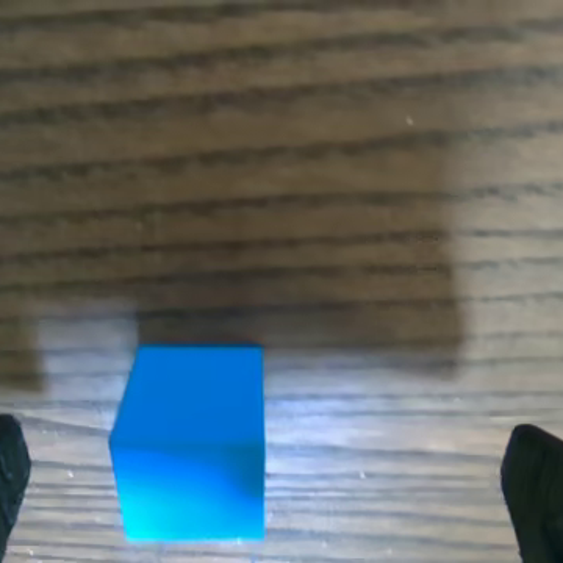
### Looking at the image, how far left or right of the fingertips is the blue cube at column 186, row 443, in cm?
1.3 cm left.

